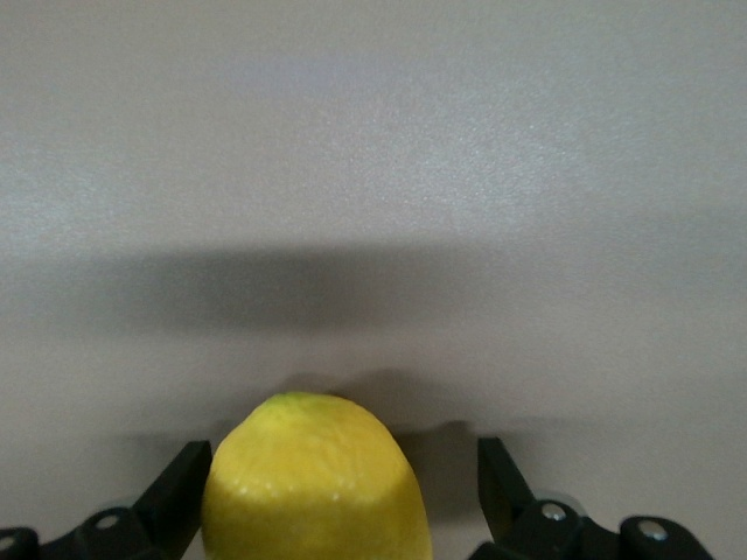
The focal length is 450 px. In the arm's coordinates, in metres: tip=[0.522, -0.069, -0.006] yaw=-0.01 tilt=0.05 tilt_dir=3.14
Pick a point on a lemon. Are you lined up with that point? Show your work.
Lemon: pixel (309, 483)
Spot straight below the gripper: (346, 446)
Offset right in the image: about -0.004 m
Offset up in the image: about 0.014 m, after correcting for the viewing angle (in raw pixels, the point is below the landing spot)
Image right, in the arm's axes = (cos(yaw), sin(yaw)) = (cos(-0.01), sin(-0.01)) = (1.000, -0.010)
Image up, in the arm's axes = (-sin(yaw), cos(yaw)) = (0.010, 1.000)
Move = offset right * image right + offset up * image up = -0.004 * (1.000, -0.010) + 0.014 * (0.010, 1.000) = (-0.004, 0.014) m
New position = tip + move = (0.522, -0.069) + (-0.004, 0.014) = (0.518, -0.055) m
Length of the move = sqrt((-0.004)^2 + 0.014^2) = 0.015 m
Lined up (within 0.02 m)? 0.015 < 0.02, so yes
